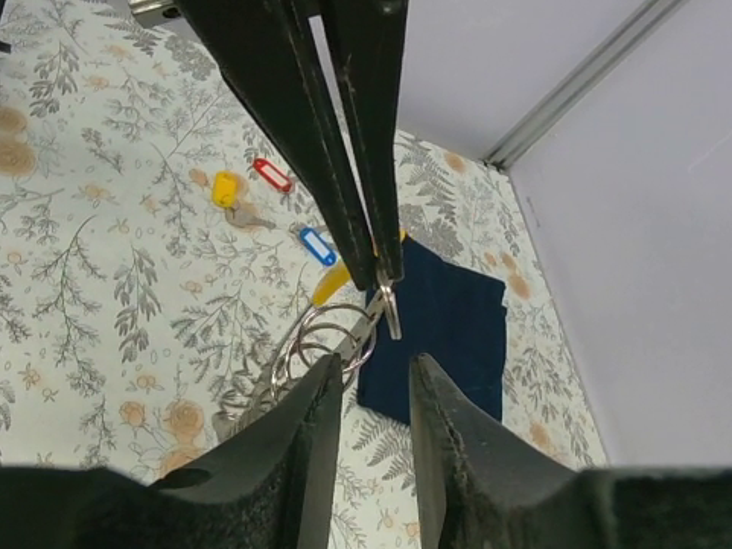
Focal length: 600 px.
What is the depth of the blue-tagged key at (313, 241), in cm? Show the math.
Physical size ≈ 4.9 cm
Edges: (302, 229), (334, 264)
Apparent size = √((334 - 302)² + (264 - 229)²) = 47 px
Distance from the camera = focal length · physical size / apparent size = 600 · 4.9 / 47 = 62.6 cm
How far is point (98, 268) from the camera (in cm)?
46.8
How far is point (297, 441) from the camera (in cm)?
9.2
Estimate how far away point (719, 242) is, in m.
0.696
